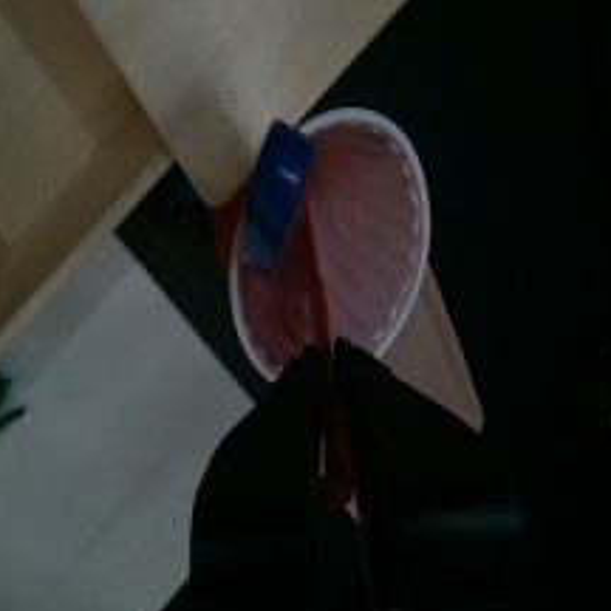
What's the z-distance of pixel (137,346) from the camera in m? Round it. Tell me briefly.
It's 0.28 m away.
How far do you reckon pixel (94,306) is from pixel (9,46) in m? Round it. Tell me briefly.
About 0.11 m.
am i right that pixel (292,55) is further from camera than pixel (123,304)
(yes/no)
No.
So how far away from us is pixel (94,306) in this picture in m? Round it. Tell me briefly.
0.26 m, roughly.
hey which is further back, pixel (239,142) or pixel (41,428)
Tell me briefly.
Pixel (41,428) sits farther back.
